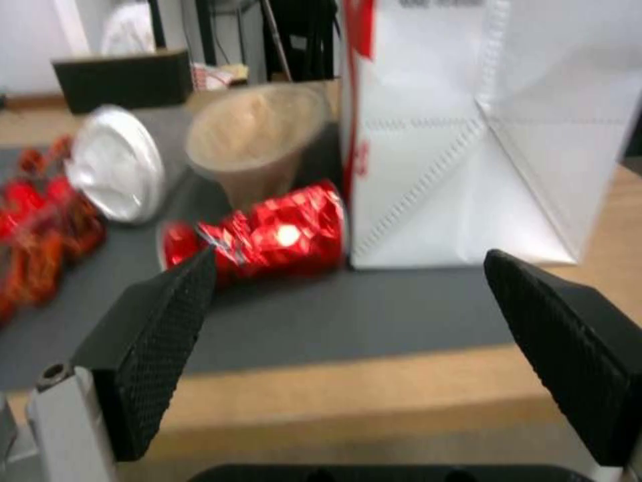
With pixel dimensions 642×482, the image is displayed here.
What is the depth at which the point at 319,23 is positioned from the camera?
212.9 centimetres

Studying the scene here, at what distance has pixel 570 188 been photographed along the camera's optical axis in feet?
0.815

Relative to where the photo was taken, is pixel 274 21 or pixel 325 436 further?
pixel 274 21

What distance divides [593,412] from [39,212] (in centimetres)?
43.7

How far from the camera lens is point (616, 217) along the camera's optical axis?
1.060 ft

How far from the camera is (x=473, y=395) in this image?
0.648ft

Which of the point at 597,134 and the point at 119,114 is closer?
the point at 597,134

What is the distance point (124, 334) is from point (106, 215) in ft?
1.077

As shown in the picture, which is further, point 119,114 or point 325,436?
point 119,114

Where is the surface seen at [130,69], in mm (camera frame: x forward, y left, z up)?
(635, 379, 255)

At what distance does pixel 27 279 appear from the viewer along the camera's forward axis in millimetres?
269

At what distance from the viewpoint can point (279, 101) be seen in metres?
0.452

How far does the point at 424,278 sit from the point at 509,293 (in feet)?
0.553

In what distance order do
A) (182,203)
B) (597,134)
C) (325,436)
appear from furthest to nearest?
(182,203)
(597,134)
(325,436)

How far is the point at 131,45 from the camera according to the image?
65.9 cm

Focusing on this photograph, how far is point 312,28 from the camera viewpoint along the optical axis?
7.075ft

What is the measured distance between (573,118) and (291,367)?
236 mm

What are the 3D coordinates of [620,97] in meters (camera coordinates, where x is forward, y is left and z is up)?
(0.219, -0.201, 0.073)

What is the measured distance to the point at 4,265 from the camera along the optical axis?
0.280 m

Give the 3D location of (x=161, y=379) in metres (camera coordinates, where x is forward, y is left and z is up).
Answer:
(0.083, 0.042, -0.026)

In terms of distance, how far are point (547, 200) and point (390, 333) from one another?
14.9 cm

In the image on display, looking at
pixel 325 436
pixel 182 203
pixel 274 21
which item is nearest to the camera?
pixel 325 436

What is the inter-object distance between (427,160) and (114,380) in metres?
0.224
